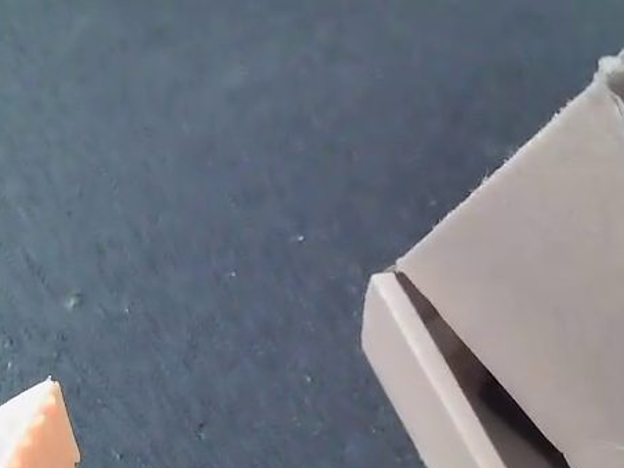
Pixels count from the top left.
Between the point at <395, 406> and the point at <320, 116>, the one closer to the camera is the point at <395, 406>.
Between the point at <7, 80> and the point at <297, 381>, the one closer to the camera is the point at <297, 381>.
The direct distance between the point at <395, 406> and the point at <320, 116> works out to 12.3cm.
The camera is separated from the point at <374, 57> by 32.2cm.
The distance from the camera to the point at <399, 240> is 29.1cm.
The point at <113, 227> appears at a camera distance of 29.4cm.
